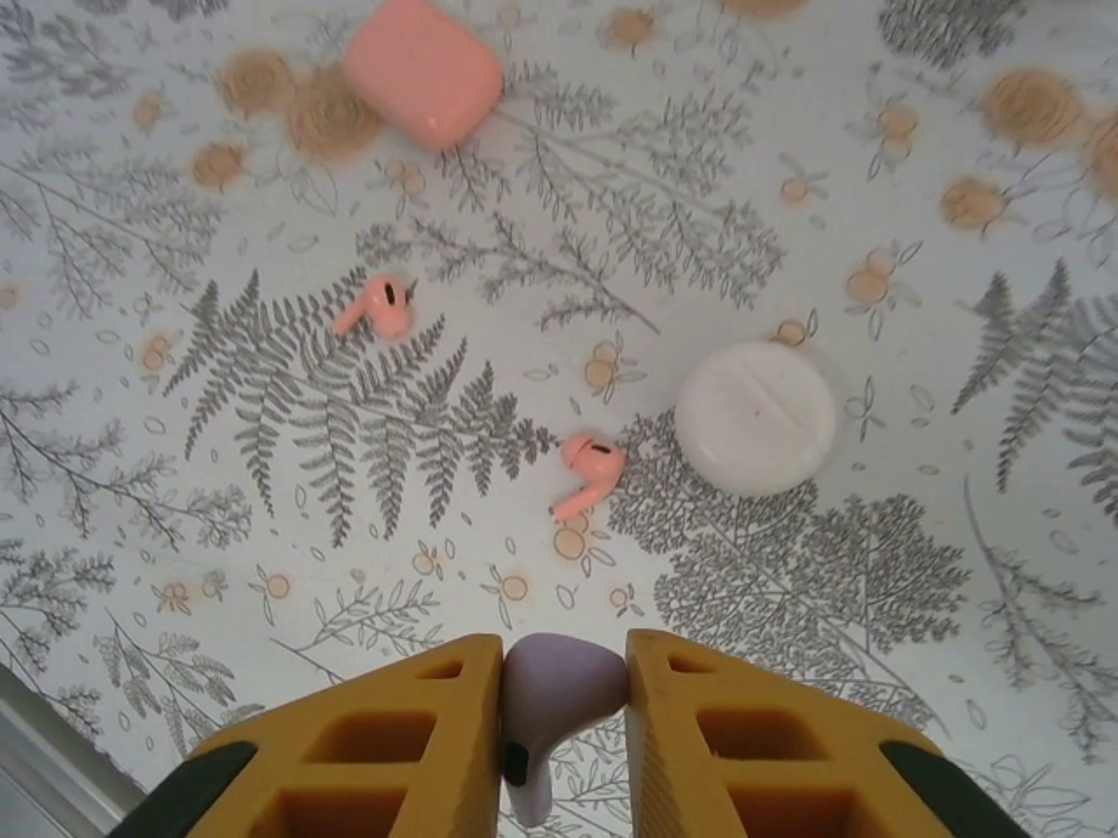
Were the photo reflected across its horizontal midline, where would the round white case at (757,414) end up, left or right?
Right.
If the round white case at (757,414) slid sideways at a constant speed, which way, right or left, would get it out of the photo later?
Left.
